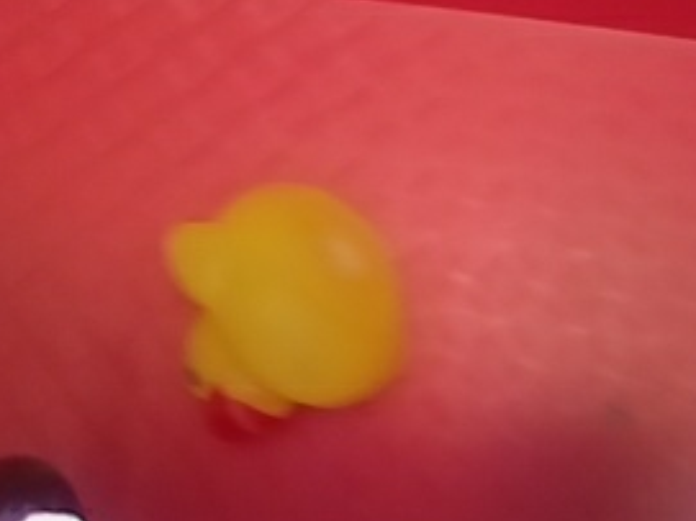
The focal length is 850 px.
The actual distance between the point at column 535, row 80 and the point at column 175, row 132 is close to 6.5 centimetres.
From where the picture was taken, the point at column 553, row 111 is about 14.8 centimetres away.
The estimated depth of the point at column 175, row 132 from the camera is 15.2 centimetres.
The distance between the lens and the point at column 350, row 116 is 15.0 centimetres.
Going straight from the point at column 37, row 396 to the point at column 281, row 383 covers 4.4 centimetres.
The camera is separated from the point at column 535, row 80 by 14.9 centimetres.
